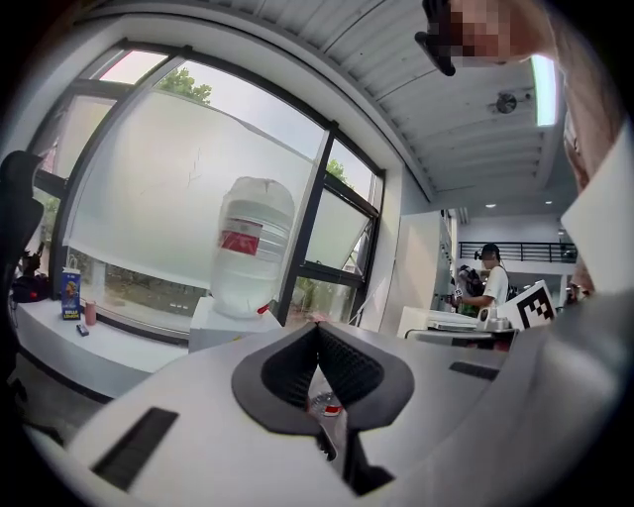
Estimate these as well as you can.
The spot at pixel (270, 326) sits 46.9 cm from the camera.
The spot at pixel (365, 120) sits 117.2 cm from the camera.
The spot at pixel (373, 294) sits 149.6 cm from the camera.
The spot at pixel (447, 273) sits 138.4 cm from the camera.
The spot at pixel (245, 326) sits 40.2 cm from the camera.
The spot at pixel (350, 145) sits 148.2 cm from the camera.
